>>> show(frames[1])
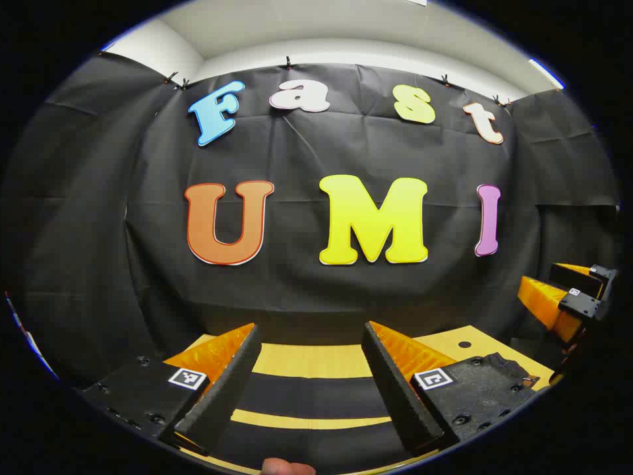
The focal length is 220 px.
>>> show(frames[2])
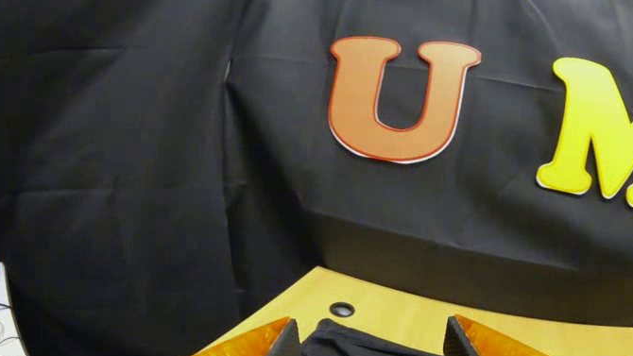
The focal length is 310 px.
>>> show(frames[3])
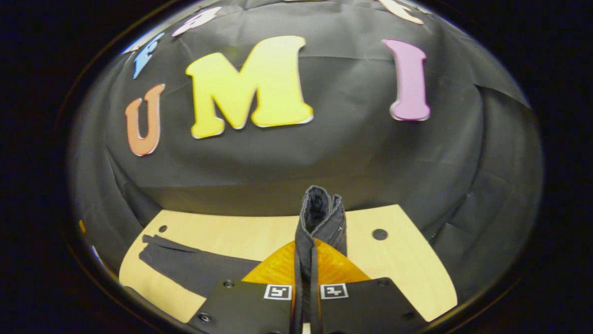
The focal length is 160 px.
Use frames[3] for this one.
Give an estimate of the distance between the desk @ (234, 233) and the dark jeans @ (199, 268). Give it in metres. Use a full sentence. In the real scene, the desk @ (234, 233) and the dark jeans @ (199, 268) are separated by 0.195 meters, point to point.
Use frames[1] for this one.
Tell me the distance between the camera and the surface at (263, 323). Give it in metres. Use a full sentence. Looking through the camera, the surface at (263, 323) is about 0.632 meters away.
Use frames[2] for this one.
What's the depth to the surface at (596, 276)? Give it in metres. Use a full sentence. The depth of the surface at (596, 276) is 0.405 meters.
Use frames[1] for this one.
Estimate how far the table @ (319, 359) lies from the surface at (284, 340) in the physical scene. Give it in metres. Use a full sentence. The surface at (284, 340) and the table @ (319, 359) are 0.151 meters apart.
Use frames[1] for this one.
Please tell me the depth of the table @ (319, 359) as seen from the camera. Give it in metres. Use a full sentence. The camera is separated from the table @ (319, 359) by 0.549 meters.
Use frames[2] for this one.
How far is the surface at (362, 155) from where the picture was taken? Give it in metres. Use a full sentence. Seen from the camera, the surface at (362, 155) lies at a depth of 0.662 meters.
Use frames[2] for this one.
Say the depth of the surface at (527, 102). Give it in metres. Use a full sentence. Along the camera's viewing axis, the surface at (527, 102) is 0.477 meters out.
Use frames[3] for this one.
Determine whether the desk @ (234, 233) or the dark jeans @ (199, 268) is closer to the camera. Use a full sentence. Of the desk @ (234, 233) and the dark jeans @ (199, 268), the lower depth value goes to the dark jeans.
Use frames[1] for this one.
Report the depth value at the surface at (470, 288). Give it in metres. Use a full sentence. The camera sees the surface at (470, 288) at a depth of 0.635 meters.
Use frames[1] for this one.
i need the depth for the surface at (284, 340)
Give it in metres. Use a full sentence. The z-distance from the camera to the surface at (284, 340) is 0.638 meters.
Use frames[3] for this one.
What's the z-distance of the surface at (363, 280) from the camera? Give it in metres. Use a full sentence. Along the camera's viewing axis, the surface at (363, 280) is 0.063 meters out.
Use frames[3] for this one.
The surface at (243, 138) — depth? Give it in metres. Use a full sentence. The surface at (243, 138) has a depth from the camera of 0.383 meters.
